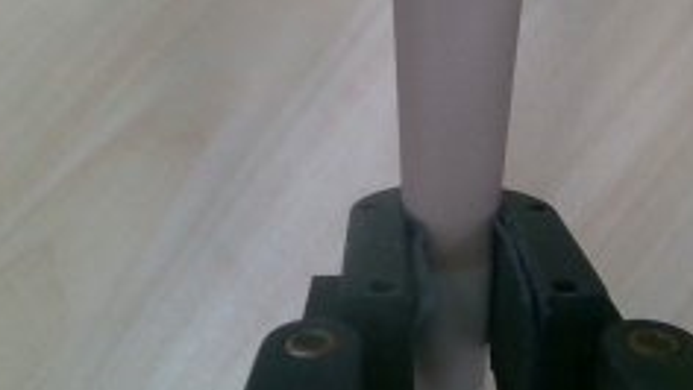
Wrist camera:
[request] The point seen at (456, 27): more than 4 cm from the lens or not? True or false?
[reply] true
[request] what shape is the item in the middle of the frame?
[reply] It's a long, straight cylinder.
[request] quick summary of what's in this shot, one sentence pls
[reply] A dark gripper is closed around a pale, smooth rod or tube, with a light wood-grain surface behind it.
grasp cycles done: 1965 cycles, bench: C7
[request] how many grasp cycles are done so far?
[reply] 1965 cycles
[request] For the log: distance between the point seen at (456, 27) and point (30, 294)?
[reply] about 16.2 cm
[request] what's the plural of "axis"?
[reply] The plural of "axis" is "axes".
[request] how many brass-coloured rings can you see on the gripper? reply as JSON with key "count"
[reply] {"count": 2}
